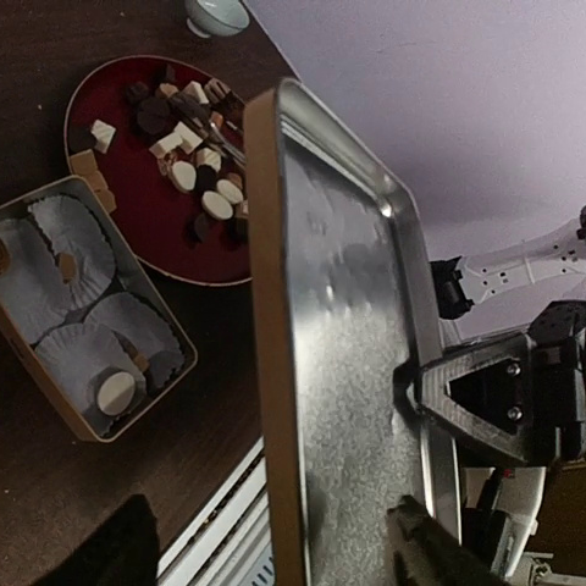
After spinning the image a full circle, would the red plate @ (x=153, y=216) lie left or right of centre?
Answer: Left
Suppose the planner mirrors the frame horizontally. Which side, left or right, holds the red plate @ (x=153, y=216)?
Answer: Right
